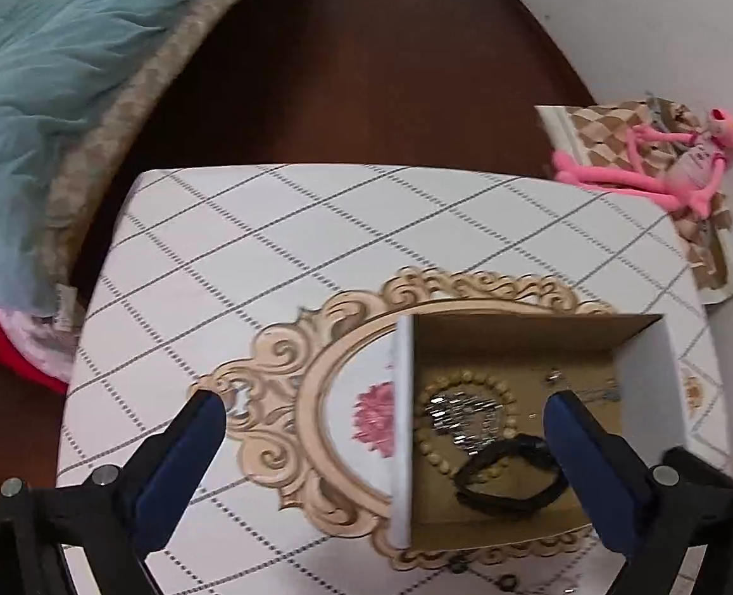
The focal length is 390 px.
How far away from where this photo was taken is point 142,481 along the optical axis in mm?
68

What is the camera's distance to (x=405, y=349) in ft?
0.614

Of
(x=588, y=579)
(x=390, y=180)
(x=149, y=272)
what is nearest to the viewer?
(x=588, y=579)

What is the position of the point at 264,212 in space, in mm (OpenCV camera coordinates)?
(-85, -70, 311)

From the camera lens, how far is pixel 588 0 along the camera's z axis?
2.796 feet

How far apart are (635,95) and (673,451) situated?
1.088m

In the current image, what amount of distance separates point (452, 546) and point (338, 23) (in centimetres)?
167.8

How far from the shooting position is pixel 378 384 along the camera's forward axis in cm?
25.1

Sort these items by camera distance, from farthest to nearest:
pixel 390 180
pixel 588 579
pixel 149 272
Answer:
pixel 390 180 → pixel 149 272 → pixel 588 579

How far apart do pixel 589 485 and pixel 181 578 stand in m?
0.252

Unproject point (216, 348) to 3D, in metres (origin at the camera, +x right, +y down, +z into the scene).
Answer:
(-0.106, 0.036, 0.260)

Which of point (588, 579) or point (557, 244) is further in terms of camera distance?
point (557, 244)

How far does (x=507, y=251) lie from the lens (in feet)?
0.972

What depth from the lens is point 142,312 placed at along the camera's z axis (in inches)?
10.59

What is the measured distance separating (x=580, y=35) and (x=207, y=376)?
1.475 meters

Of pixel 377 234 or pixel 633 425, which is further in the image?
pixel 377 234

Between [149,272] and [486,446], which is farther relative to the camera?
[149,272]

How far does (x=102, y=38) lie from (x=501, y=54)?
4.514 feet

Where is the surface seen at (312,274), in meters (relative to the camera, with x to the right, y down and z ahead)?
(-0.040, -0.017, 0.286)

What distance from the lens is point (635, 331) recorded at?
21.7 cm

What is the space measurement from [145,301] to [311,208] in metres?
0.156

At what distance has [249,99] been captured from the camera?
3.429 ft

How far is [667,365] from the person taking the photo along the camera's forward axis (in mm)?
188
